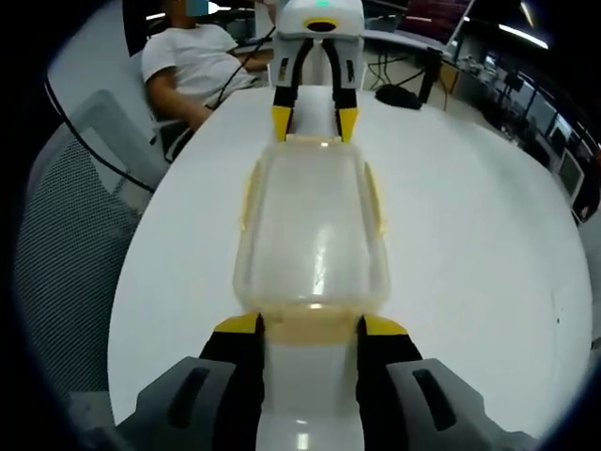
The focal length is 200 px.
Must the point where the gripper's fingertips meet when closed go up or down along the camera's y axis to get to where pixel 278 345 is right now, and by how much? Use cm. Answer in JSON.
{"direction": "down", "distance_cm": 2.0}

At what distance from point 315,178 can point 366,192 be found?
4.8cm

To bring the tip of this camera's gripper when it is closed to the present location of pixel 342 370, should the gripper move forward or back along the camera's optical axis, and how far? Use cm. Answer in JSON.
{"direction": "back", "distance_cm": 2.4}

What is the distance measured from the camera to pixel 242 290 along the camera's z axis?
0.427 ft

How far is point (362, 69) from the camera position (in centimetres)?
14.7

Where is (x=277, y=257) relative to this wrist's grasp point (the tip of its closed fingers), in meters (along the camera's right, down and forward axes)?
(-0.034, -0.034, 0.014)

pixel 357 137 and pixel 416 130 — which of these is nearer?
pixel 357 137

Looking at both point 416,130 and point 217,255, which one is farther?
point 416,130

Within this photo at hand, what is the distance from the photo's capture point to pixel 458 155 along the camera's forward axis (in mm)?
230

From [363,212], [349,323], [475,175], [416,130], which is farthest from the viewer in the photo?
[416,130]

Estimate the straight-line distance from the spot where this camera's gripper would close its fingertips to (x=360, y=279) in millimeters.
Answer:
32

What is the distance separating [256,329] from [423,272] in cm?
13.0

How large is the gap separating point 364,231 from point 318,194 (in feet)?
0.170

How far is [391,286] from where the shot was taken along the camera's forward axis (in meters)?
0.134

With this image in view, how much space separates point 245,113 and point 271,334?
0.315m

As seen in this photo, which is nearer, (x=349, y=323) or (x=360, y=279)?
(x=349, y=323)

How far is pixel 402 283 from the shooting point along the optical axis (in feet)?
0.444

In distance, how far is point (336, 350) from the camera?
11.1 cm

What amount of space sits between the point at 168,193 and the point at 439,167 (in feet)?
1.091

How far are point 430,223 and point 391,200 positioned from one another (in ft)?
0.147

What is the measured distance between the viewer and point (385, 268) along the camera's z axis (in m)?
0.140

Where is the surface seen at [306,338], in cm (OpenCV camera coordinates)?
(-0.1, 6.9, 11.1)

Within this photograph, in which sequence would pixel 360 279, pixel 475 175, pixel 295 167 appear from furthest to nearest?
pixel 475 175, pixel 295 167, pixel 360 279

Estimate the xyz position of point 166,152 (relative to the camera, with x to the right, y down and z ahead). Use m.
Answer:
(-0.658, -0.349, 0.699)

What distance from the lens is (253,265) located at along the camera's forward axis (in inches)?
5.48

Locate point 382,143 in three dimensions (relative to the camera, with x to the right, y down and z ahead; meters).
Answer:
(0.095, -0.109, 0.227)

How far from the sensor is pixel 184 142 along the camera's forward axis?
2.363 feet
